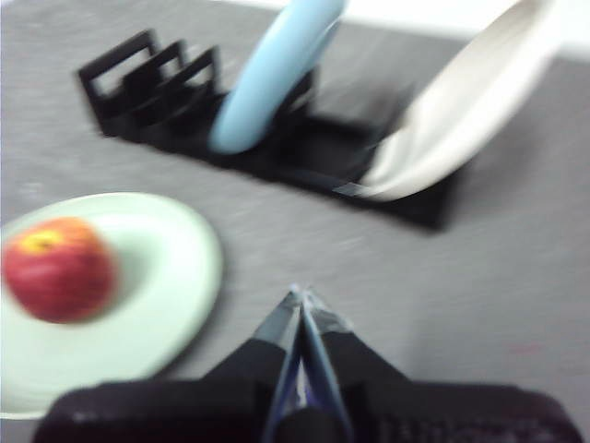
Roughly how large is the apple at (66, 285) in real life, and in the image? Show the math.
True span ~ 7.2 cm
Edge pixels: (37, 226), (83, 319)
Span in the image = sqrt((83 - 37)**2 + (319 - 226)**2) = 104 px
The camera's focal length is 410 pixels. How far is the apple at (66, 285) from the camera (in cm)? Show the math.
Depth = focal length * true span / span in the image = 410 * 7.2 / 104 = 28.4 cm
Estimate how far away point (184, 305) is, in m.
0.317
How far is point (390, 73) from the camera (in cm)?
58.3
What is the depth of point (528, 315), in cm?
32.1
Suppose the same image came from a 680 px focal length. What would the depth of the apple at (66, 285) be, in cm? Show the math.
Depth = focal length * true span / span in the image = 680 * 7.2 / 104 = 47.1 cm
